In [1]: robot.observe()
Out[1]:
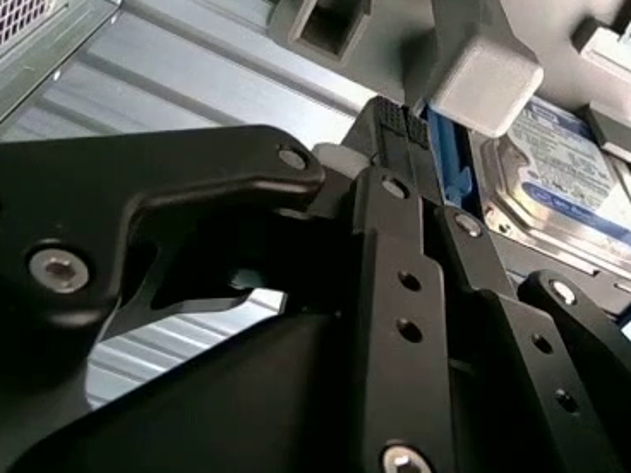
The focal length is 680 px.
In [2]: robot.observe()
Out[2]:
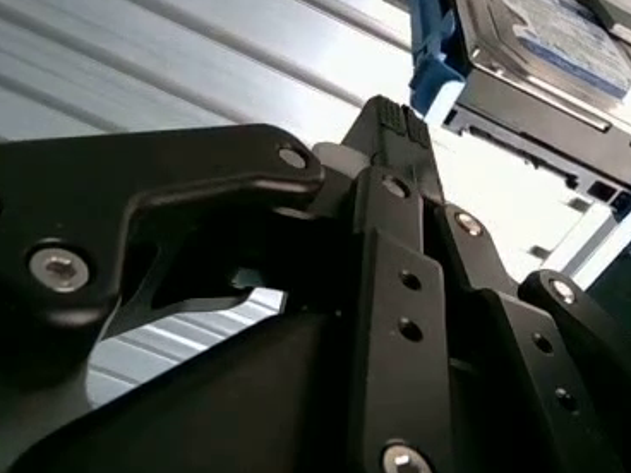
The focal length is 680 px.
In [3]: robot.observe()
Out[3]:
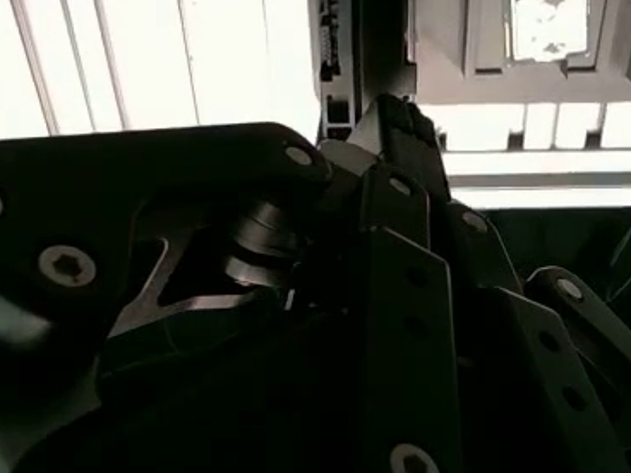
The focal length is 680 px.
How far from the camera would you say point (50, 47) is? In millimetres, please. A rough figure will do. Roughly 330 mm.
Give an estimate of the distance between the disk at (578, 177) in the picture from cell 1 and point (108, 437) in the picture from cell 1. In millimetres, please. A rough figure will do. approx 267 mm
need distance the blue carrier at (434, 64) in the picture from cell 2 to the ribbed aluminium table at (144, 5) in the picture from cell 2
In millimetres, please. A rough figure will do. Around 209 mm.
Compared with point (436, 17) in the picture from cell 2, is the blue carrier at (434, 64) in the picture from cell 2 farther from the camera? no
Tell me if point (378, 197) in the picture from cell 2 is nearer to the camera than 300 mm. yes
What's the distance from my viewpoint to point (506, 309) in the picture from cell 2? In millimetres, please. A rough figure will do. Looks like 100 mm.
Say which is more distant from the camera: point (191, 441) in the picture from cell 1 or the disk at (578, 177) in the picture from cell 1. The disk at (578, 177) in the picture from cell 1 is more distant.
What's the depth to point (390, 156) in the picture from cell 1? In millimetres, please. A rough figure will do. Looks like 143 mm.
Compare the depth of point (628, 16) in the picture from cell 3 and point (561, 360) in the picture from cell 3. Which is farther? That would be point (628, 16) in the picture from cell 3.
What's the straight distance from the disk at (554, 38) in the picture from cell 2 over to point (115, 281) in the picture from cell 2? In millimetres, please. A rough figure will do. They're about 205 mm apart.
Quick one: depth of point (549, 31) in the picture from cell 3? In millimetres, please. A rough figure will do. Somewhere near 289 mm.
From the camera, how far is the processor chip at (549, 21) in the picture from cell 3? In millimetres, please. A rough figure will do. Around 287 mm.
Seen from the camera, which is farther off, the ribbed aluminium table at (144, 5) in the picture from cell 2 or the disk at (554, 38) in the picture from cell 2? The ribbed aluminium table is deeper.
